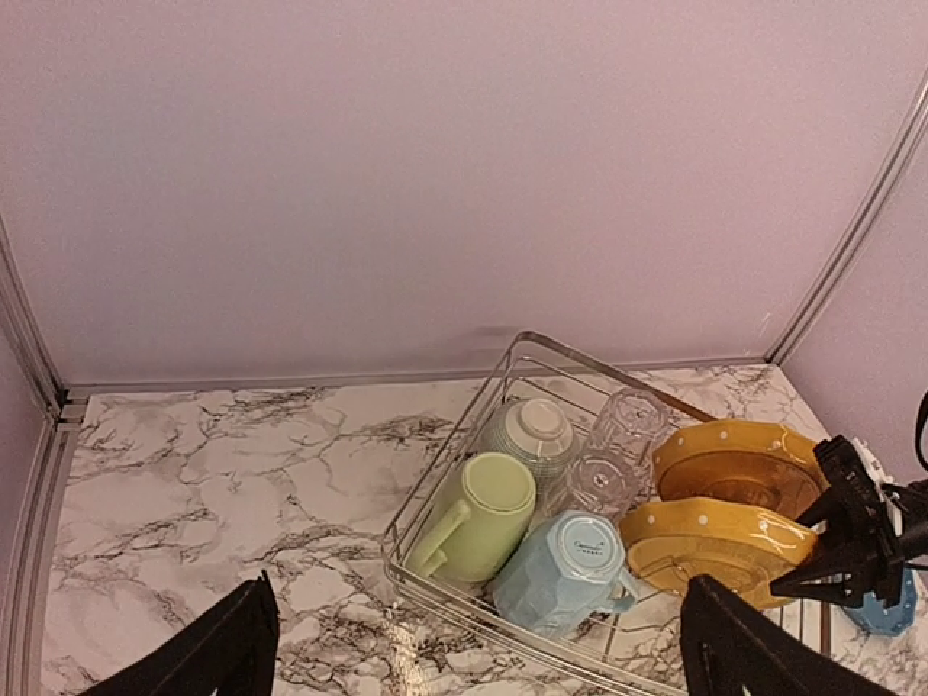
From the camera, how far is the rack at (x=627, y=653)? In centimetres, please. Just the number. 38.8
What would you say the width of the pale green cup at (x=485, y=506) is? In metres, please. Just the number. 0.071
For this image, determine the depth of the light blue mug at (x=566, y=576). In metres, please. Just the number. 0.302
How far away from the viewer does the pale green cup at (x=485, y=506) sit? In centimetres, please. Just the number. 34.0
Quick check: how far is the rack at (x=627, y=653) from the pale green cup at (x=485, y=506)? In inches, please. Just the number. 8.8
